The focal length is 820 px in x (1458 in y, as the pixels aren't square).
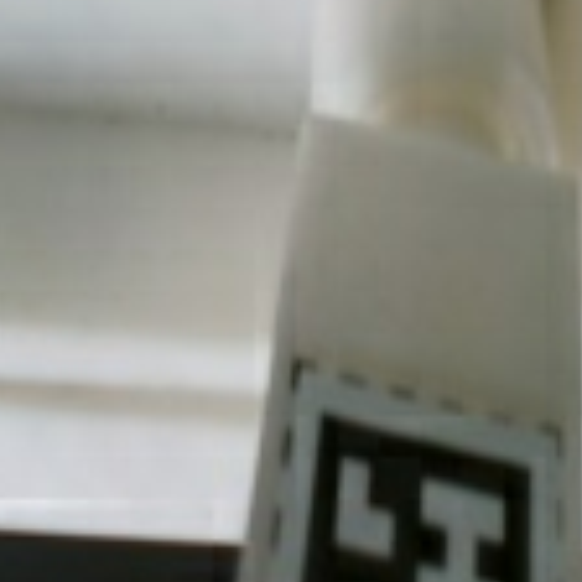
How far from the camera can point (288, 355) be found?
83mm

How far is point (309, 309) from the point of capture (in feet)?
0.28

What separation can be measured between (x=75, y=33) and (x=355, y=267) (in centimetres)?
6.4

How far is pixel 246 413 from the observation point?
13.0 centimetres

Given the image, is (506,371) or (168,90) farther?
(168,90)

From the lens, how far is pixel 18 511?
143mm

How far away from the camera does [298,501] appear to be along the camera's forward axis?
78 mm

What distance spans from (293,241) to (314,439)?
0.01 m

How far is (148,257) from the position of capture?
0.424ft

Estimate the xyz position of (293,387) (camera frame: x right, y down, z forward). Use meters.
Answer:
(0.000, 0.005, 0.082)

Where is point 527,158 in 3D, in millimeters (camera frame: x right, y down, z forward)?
(29, -9, 98)

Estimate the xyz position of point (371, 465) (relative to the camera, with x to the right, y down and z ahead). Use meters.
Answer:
(0.008, 0.009, 0.079)

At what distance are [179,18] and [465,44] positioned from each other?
50mm

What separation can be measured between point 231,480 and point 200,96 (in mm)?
36

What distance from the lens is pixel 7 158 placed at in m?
0.14

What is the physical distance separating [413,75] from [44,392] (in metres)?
0.06

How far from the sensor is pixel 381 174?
9.0 cm

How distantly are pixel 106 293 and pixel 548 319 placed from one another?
0.228ft

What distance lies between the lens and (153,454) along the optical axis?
13.5cm

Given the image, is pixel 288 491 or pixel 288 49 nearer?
pixel 288 491

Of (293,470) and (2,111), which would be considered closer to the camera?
(293,470)
